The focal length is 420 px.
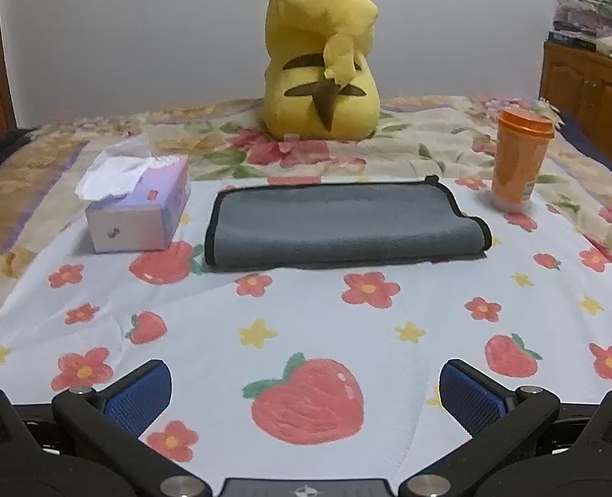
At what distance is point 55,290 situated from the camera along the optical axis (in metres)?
0.38

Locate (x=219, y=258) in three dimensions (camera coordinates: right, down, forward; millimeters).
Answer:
(-85, 10, 403)

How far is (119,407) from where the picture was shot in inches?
4.06

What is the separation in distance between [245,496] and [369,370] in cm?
25.9

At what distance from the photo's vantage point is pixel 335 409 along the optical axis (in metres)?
0.27

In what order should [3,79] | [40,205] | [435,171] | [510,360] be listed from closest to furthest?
1. [510,360]
2. [40,205]
3. [435,171]
4. [3,79]

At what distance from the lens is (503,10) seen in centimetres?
158.9

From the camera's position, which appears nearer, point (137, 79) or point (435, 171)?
point (435, 171)

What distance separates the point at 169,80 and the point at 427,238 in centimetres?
160.8

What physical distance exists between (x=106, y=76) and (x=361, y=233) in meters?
1.69

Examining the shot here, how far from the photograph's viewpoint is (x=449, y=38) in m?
1.67

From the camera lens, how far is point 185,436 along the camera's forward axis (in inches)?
9.80

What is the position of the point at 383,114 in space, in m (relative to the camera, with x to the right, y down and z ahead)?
(0.188, -0.331, 0.979)

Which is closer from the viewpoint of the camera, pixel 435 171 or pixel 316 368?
pixel 316 368

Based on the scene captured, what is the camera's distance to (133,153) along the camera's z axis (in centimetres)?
49.7

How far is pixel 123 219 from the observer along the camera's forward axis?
42.0 centimetres

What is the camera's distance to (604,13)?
4.187 feet

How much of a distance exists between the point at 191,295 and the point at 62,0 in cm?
180.5

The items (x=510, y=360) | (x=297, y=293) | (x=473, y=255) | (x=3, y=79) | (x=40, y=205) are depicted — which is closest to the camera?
(x=510, y=360)

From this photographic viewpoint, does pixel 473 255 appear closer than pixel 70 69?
Yes

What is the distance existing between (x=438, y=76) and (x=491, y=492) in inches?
78.90

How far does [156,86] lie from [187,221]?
4.761 feet

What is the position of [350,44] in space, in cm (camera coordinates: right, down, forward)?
(8.0, -37.7, 70.1)
